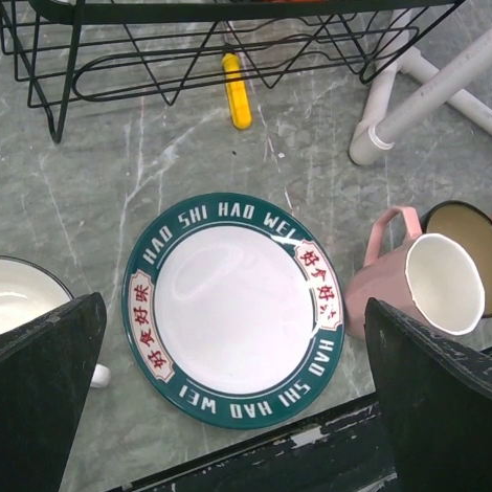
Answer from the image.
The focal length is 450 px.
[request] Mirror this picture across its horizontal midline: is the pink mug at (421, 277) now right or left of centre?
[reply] right
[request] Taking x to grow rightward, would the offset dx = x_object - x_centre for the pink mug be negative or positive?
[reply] positive
